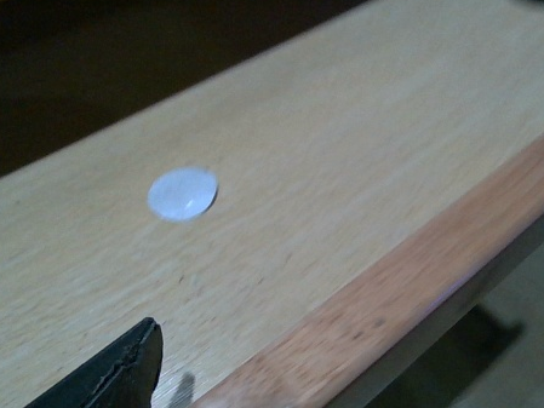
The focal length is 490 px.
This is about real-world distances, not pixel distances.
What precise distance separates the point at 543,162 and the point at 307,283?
0.303 feet

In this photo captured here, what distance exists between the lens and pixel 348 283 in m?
0.137

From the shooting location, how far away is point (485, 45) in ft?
0.756

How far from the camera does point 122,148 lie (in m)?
0.198

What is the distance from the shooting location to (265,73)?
22.5 cm

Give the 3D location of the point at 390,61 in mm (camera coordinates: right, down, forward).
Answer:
(56, -67, 227)

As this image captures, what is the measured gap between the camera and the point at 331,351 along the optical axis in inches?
4.79

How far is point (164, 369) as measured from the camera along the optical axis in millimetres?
133

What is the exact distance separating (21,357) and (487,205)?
0.149 m

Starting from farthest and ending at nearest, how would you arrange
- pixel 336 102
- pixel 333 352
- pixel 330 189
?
1. pixel 336 102
2. pixel 330 189
3. pixel 333 352

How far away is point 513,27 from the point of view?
23.9 cm

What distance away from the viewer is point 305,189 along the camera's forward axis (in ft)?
0.584

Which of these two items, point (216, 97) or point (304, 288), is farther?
point (216, 97)

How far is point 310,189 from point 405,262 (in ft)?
0.167

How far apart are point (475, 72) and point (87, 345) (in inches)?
7.62

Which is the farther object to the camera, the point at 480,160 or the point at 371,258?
the point at 480,160

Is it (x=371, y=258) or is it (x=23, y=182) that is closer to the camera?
(x=371, y=258)

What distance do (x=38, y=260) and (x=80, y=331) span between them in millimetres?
34

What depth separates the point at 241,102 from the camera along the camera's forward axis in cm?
21.3

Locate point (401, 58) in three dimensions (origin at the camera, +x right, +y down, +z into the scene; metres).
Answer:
(0.061, -0.068, 0.228)

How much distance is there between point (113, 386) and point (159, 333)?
0.021 metres

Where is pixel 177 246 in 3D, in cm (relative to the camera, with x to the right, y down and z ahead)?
(-3.1, 1.4, 16.5)

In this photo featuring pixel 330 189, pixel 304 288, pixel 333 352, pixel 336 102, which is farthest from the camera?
pixel 336 102
